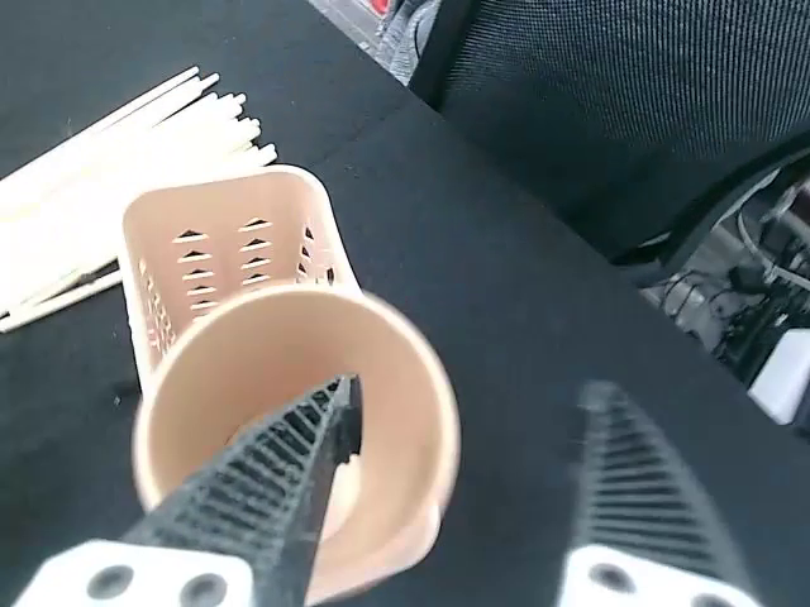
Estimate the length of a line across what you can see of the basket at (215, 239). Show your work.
Real size ≈ 7.9 cm
Edge pixels: (126, 296), (336, 226)
Size in the image = sqrt((336 - 126)^2 + (296 - 226)^2) = 221 px
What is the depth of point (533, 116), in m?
0.57
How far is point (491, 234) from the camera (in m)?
0.41
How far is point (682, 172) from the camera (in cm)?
61.1
